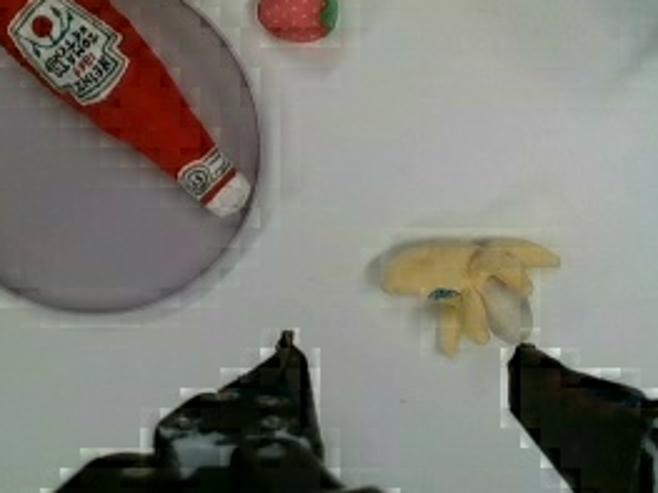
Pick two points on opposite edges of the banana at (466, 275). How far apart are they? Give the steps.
Real span ~ 7.7 cm
Endpoints: (466, 238), (466, 339)
Apparent span = 339 - 238 = 101 px
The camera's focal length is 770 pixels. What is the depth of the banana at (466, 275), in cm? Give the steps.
Depth = focal length * real span / apparent span = 770 * 7.7 / 101 = 58.7 cm
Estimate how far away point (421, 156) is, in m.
0.603
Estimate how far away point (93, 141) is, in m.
0.586
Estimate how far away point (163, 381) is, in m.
0.587
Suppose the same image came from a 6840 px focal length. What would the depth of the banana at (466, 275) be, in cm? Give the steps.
Depth = focal length * real span / apparent span = 6840 * 7.7 / 101 = 521.5 cm
